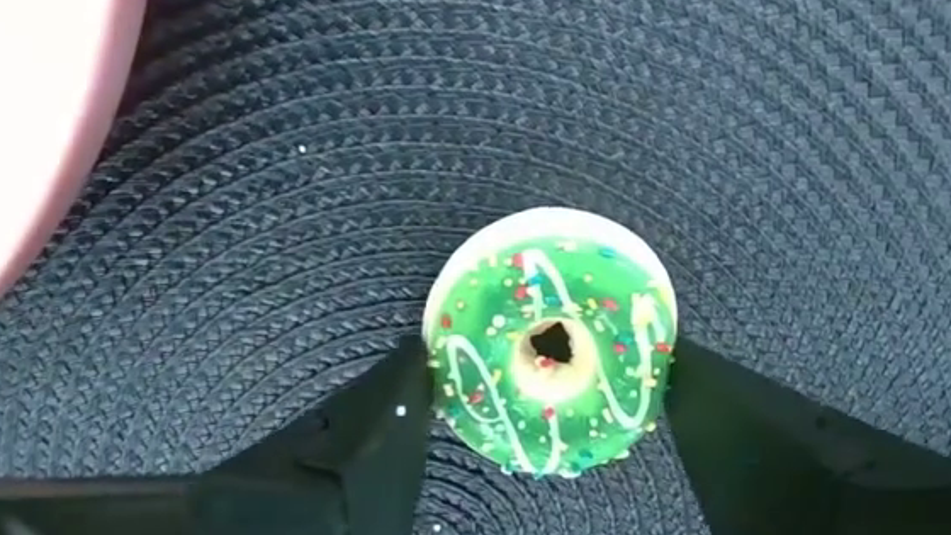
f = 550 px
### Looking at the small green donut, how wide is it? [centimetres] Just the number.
4.4

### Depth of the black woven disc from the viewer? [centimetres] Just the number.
10.5

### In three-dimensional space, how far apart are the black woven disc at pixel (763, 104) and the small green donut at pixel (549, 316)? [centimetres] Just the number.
5.9

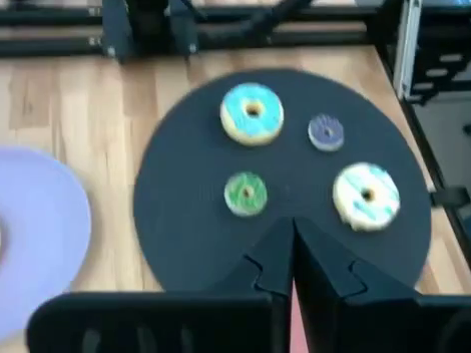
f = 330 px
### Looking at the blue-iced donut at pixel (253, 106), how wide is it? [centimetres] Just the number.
8.1

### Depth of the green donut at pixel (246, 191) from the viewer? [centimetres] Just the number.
39.0

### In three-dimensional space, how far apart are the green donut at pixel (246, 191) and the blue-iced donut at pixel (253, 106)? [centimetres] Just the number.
11.6

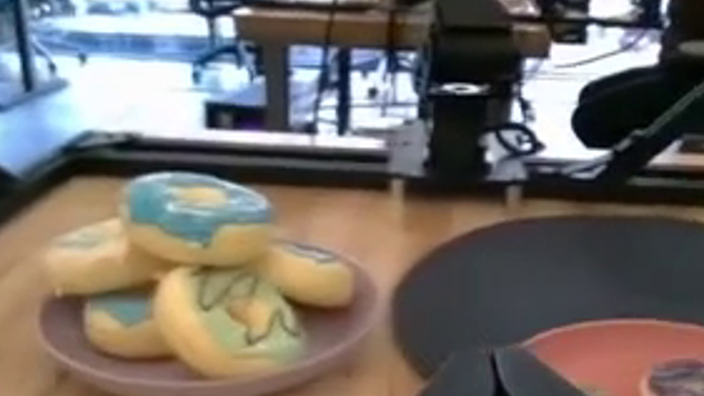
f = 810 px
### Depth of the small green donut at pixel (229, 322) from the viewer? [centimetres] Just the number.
40.4

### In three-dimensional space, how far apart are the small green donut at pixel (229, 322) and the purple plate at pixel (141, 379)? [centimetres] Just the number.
5.0

